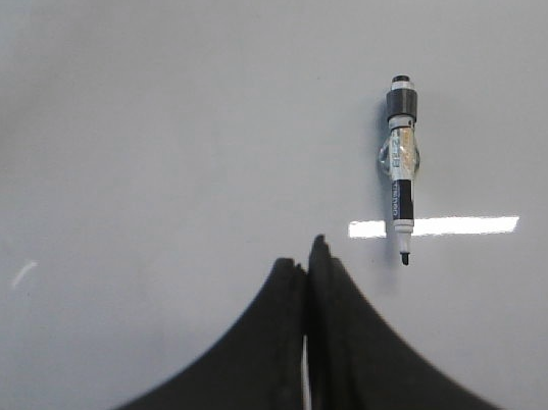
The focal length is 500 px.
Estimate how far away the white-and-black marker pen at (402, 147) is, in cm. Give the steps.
Real size ~ 13.6 cm
Edge pixels: (401, 75), (406, 264)
Apparent size = sqrt((406 - 401)**2 + (264 - 75)**2) = 189 px
Distance from the camera = focal length * real size / apparent size = 500 * 13.6 / 189 = 36.0 cm
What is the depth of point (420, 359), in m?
0.07
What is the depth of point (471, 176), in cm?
38.1
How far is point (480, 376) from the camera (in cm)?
35.1
